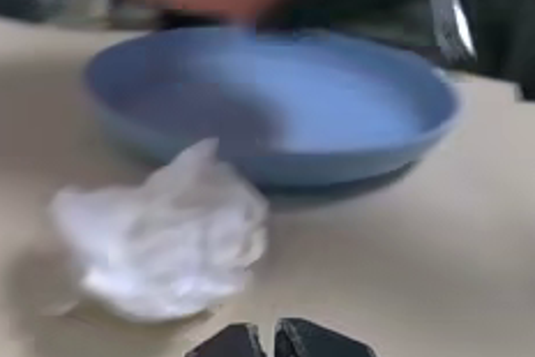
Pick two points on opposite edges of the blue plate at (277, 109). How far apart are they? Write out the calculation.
True size ≈ 17.3 cm
Endpoints: (94, 97), (453, 121)
Size in the image = sqrt((453 - 94)^2 + (121 - 97)^2) = 360 px
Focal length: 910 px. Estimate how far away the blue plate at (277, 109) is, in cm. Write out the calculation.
Distance from the camera = focal length * true size / size in the image = 910 * 17.3 / 360 = 43.7 cm
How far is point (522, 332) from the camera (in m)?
0.32
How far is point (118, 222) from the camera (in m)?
0.30
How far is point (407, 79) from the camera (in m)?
0.48
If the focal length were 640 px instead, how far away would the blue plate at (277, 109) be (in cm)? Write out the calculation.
Distance from the camera = focal length * true size / size in the image = 640 * 17.3 / 360 = 30.8 cm
